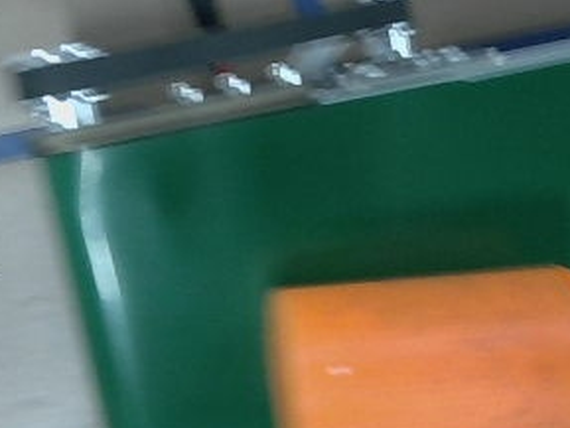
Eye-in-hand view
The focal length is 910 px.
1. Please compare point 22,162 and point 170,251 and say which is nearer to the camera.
Point 170,251.
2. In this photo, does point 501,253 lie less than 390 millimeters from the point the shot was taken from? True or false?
True.
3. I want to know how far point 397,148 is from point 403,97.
15 millimeters.
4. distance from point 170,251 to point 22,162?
89 millimeters.
